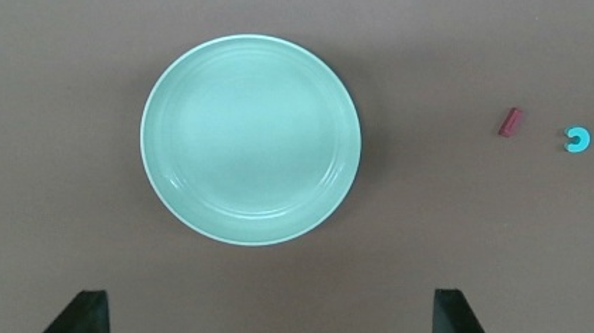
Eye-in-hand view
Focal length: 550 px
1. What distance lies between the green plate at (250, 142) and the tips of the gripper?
35.3 cm
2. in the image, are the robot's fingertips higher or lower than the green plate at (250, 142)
lower
